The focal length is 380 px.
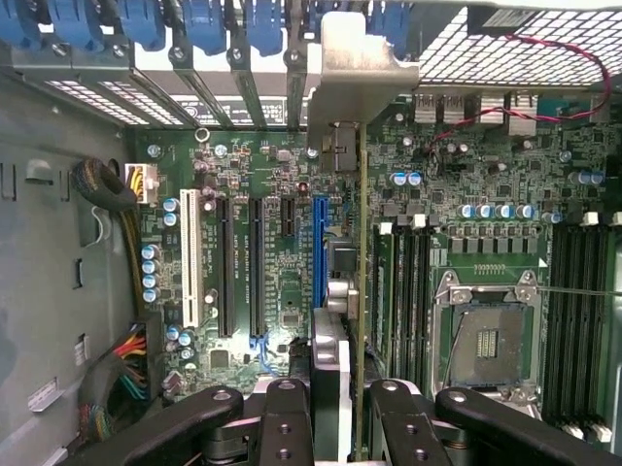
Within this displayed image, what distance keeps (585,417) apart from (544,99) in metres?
0.218

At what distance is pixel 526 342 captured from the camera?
10.33 inches

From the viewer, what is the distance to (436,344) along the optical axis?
25.9cm

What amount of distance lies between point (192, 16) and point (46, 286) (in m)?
0.127

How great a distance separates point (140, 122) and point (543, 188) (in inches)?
10.27

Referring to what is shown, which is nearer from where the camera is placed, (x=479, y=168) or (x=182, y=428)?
(x=182, y=428)

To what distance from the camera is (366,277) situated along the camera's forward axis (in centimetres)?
25.4

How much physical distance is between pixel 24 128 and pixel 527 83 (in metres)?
0.245

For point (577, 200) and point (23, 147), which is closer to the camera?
point (23, 147)

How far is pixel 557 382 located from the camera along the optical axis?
0.266 m

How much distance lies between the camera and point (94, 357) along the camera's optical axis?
201mm

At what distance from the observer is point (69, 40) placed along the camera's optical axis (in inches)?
4.89

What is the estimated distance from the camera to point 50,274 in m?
0.166

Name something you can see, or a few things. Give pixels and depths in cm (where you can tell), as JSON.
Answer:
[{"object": "motherboard", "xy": [486, 234], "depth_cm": 25.6}, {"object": "gpu", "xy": [362, 291]}]

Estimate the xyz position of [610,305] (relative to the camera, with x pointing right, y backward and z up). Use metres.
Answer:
(0.210, -0.265, -0.048)

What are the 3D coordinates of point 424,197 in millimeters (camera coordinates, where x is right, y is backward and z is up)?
(75, -252, 26)

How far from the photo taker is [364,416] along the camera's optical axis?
11.5 centimetres

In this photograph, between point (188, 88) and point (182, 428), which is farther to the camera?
point (188, 88)
